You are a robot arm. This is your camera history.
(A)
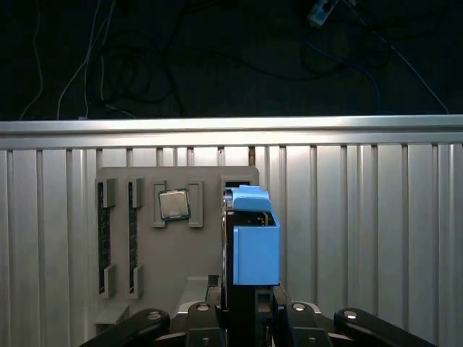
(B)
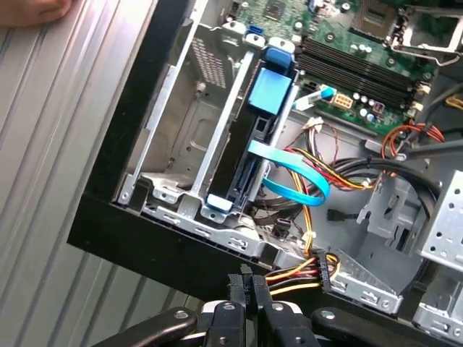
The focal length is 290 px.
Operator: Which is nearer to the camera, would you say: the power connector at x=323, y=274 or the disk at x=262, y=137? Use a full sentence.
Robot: Looking at the power connector at x=323, y=274 and the disk at x=262, y=137, the camera sits closer to the power connector.
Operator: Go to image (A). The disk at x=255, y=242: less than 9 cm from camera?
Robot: no
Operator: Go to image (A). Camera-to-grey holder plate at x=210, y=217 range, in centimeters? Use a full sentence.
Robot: The range from the camera to the grey holder plate at x=210, y=217 is 36.3 cm.
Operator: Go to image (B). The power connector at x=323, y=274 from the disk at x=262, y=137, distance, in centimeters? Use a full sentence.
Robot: From the power connector at x=323, y=274 to the disk at x=262, y=137 it is 9.5 cm.
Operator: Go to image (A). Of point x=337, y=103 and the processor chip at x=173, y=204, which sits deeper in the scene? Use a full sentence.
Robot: Out of point x=337, y=103 and the processor chip at x=173, y=204, the one further from the camera is point x=337, y=103.
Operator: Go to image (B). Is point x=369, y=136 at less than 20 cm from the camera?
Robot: no
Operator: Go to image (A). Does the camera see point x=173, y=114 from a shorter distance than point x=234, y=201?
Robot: no
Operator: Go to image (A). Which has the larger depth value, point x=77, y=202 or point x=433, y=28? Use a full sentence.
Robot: For point x=77, y=202 versus point x=433, y=28, the deeper object is point x=433, y=28.
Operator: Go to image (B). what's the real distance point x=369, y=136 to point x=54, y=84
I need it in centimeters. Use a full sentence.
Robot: Point x=54, y=84 lies at a distance from point x=369, y=136 of about 39.2 cm.
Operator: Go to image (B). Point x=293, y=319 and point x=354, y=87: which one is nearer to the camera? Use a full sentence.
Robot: Looking at point x=293, y=319 and point x=354, y=87, the camera sits closer to point x=293, y=319.
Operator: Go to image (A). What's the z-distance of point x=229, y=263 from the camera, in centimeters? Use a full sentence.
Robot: Point x=229, y=263 lies at roughly 11.8 cm from the camera.
